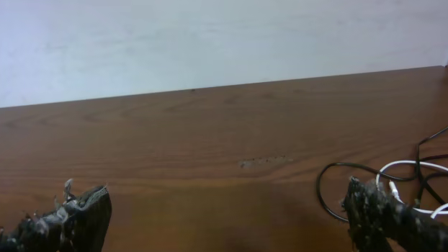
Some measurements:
Of pixel column 446, row 124 and the plain pale wall located at column 210, row 39, the one nearer the lens is pixel column 446, row 124.
Of the pair pixel column 441, row 25 and pixel column 350, row 107, the one farther out is pixel column 441, row 25.
Pixel column 240, row 183 lies at roughly 32.3cm from the camera.
Relative to the camera, pixel column 109, row 42 sits at a depth of 54.6cm.
In camera coordinates, pixel column 201, row 97 has a depth of 56.5cm.
Pixel column 227, row 53 lies at roughly 56.4cm from the camera.
The Euclidean distance from pixel column 350, row 107 to the plain pale wall located at column 210, row 39 measures 34.0cm.
